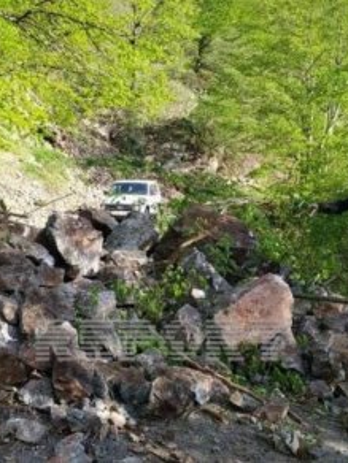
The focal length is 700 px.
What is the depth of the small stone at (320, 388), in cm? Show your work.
Endpoints: (308, 389), (333, 389)
Physical size ≈ 22.1 cm
Size in the image = 333 − 308 = 25 px
Depth = focal length × physical size / size in the image = 700 × 22.1 / 25 = 618.8 cm
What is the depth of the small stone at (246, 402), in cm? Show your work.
Endpoints: (229, 395), (259, 406)
Physical size ≈ 25.9 cm
Size in the image = √((259 − 229)² + (406 − 395)²) = 32 px
Depth = focal length × physical size / size in the image = 700 × 25.9 / 32 = 566.6 cm
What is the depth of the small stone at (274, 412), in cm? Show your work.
Endpoints: (255, 414), (288, 413)
Physical size ≈ 26.4 cm
Size in the image = √((288 − 255)² + (414 − 413)²) = 33 px
Depth = focal length × physical size / size in the image = 700 × 26.4 / 33 = 560.0 cm
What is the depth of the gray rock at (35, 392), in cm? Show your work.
Endpoints: (17, 394), (53, 394)
Physical size ≈ 26.7 cm
Size in the image = 53 − 17 = 36 px
Depth = focal length × physical size / size in the image = 700 × 26.7 / 36 = 519.2 cm
